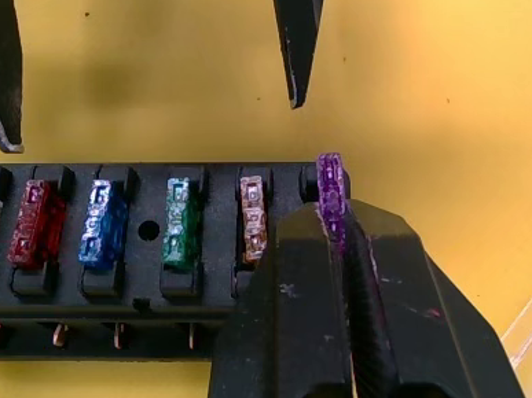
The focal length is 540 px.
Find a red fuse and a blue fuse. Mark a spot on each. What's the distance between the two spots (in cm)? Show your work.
Red fuse: at (32, 246), depth ~ 11.1 cm
Blue fuse: at (102, 239), depth ~ 11.2 cm
Gap in the image plane ~ 1.4 cm
Depth gap = 11.2 - 11.1 = 0.1 cm
Straight-line distance = sqrt(gap in the image plane**2 + depth gap**2) = sqrt(1.4**2 + 0.1**2) = 1.4 cm
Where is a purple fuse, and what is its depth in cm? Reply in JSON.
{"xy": [331, 180], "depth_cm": 9.8}
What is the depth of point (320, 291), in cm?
6.7
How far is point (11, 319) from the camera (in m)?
0.118
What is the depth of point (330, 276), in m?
0.070
